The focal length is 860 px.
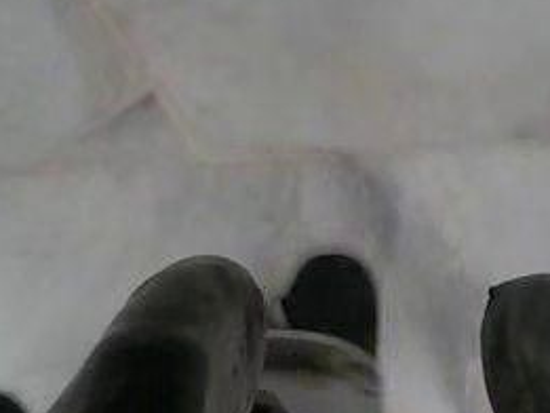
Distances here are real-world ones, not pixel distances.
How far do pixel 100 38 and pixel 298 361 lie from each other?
463 mm

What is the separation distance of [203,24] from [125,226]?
165 millimetres

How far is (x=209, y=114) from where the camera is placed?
652 millimetres

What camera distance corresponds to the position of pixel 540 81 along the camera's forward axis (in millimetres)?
629

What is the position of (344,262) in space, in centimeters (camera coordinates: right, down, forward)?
(5.2, 4.2, 63.9)

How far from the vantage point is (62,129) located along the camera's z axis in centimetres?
66.3

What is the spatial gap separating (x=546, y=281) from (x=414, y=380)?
1.819ft

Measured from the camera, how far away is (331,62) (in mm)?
644

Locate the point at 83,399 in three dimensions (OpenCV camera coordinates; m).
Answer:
(-0.015, 0.015, 0.067)

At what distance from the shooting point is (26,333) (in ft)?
2.169

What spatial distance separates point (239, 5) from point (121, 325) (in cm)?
59.7

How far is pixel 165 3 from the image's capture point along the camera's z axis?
0.658 m

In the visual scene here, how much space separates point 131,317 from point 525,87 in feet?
1.948

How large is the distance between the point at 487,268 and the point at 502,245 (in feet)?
0.068

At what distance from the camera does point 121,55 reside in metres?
0.660

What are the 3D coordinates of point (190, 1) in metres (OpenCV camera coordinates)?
(-0.064, -0.156, 0.656)

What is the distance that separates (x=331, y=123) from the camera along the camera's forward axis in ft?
2.107

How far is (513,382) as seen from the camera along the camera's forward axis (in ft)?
0.286
